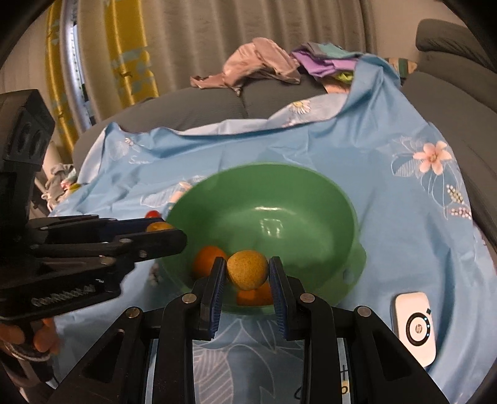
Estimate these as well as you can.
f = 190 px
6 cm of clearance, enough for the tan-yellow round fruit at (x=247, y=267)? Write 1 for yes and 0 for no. 1
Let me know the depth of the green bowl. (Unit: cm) 27.3 cm
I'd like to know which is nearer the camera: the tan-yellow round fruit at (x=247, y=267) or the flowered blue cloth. The tan-yellow round fruit
